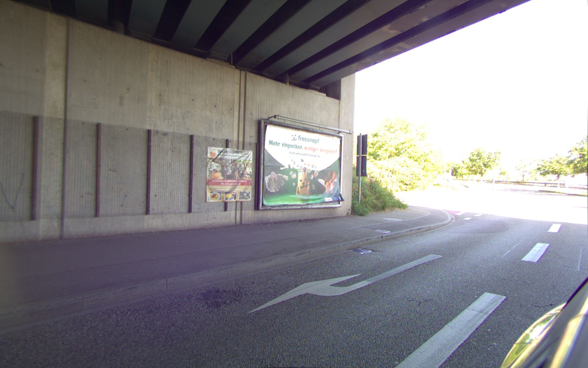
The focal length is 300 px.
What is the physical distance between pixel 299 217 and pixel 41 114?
24.3 ft

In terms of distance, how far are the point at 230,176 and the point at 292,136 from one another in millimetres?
2638

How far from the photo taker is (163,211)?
302 inches

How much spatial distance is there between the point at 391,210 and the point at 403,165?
37.7 m

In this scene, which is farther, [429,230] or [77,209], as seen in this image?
[429,230]

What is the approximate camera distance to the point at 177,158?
7.86m

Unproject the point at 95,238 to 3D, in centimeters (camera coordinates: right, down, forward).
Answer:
(-409, 117, 640)

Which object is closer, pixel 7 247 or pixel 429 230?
pixel 7 247

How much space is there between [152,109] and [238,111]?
97.0 inches

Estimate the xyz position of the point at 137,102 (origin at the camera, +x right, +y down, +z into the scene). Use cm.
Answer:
(-364, -178, 722)

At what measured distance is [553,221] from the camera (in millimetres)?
13050

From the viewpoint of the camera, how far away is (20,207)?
233 inches

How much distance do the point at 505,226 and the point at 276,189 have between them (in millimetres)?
8881

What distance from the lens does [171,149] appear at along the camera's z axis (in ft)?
25.4

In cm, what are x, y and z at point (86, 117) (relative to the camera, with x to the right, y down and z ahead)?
(-439, -131, 657)

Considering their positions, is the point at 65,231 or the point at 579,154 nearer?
the point at 65,231

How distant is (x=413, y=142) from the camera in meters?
55.1

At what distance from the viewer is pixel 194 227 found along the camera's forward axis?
815 centimetres

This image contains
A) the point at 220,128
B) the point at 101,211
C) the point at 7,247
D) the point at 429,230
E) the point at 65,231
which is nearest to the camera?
the point at 7,247

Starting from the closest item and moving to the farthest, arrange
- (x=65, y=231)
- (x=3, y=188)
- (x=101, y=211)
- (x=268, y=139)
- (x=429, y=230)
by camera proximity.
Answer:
1. (x=3, y=188)
2. (x=65, y=231)
3. (x=101, y=211)
4. (x=268, y=139)
5. (x=429, y=230)

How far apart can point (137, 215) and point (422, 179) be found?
4976 centimetres

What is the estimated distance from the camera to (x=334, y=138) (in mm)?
11561

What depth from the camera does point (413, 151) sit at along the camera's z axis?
2193 inches
